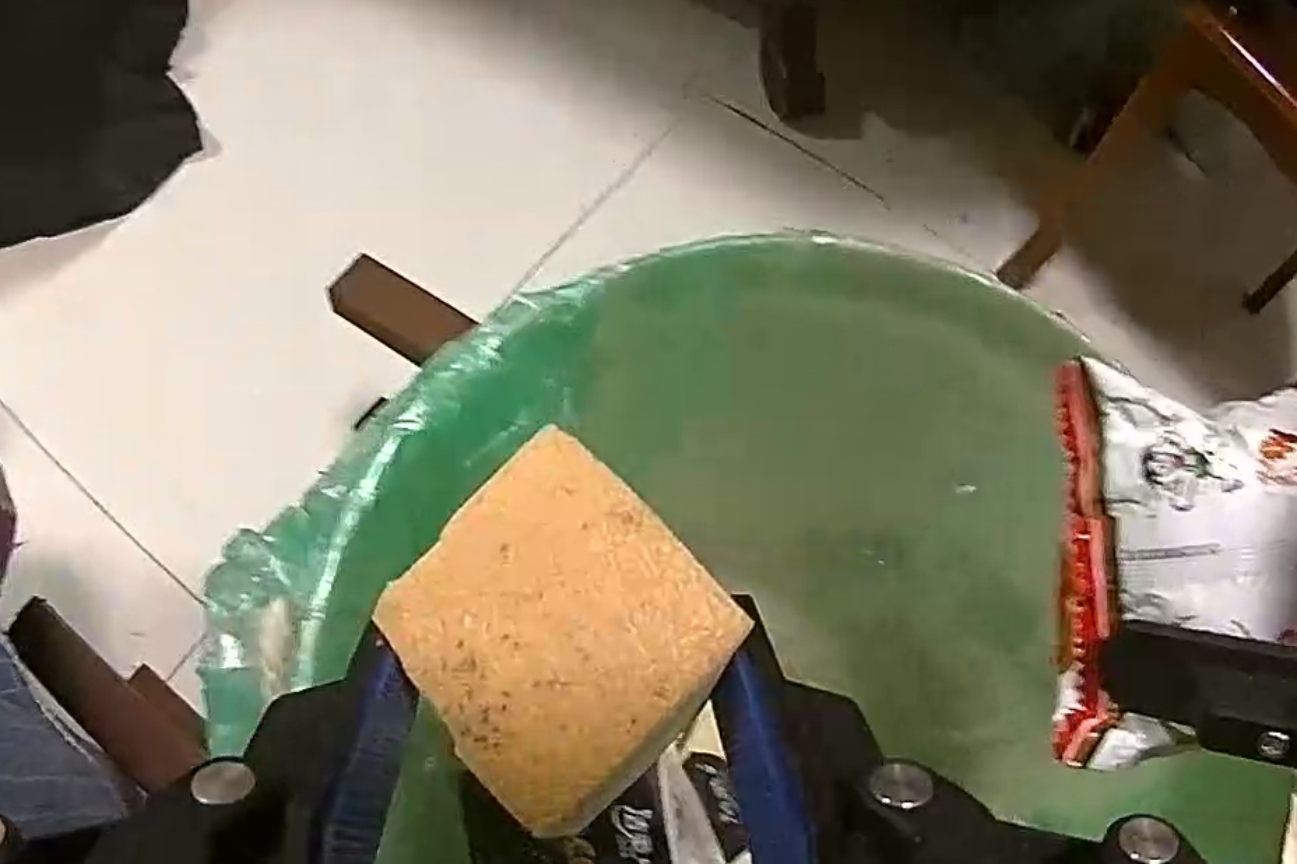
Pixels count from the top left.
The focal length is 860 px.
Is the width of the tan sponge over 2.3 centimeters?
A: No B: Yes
B
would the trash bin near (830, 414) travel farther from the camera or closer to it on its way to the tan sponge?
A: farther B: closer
B
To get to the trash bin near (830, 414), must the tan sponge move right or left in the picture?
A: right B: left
A
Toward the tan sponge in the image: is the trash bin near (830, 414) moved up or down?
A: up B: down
B
